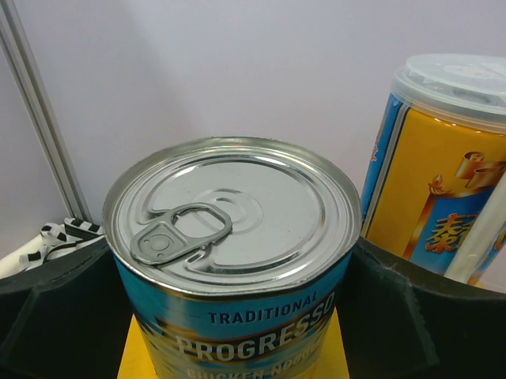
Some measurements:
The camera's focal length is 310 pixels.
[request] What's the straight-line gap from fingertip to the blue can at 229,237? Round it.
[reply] approx. 0.06 m
